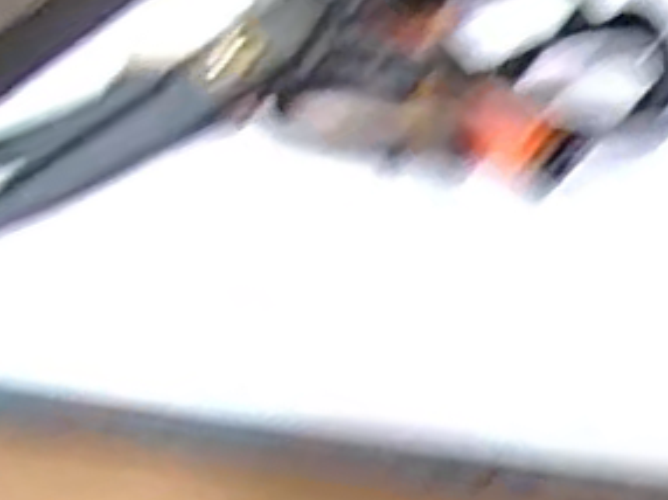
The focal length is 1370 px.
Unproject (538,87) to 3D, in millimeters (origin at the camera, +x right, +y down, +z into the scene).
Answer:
(59, -47, 393)

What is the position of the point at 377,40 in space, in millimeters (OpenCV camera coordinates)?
(12, -60, 392)

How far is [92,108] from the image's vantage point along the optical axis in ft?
1.279

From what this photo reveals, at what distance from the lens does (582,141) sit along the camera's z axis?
37.5 cm

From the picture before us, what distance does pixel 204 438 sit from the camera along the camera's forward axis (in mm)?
309

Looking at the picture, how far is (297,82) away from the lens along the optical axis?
0.392 metres

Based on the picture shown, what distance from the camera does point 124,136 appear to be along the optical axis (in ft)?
1.258

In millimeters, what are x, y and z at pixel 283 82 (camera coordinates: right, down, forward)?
(-14, -48, 392)

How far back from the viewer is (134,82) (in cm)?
38.9

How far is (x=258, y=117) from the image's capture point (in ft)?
1.287

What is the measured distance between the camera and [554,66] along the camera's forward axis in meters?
0.388

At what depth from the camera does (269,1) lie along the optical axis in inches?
15.64

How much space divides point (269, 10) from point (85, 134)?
0.064 m
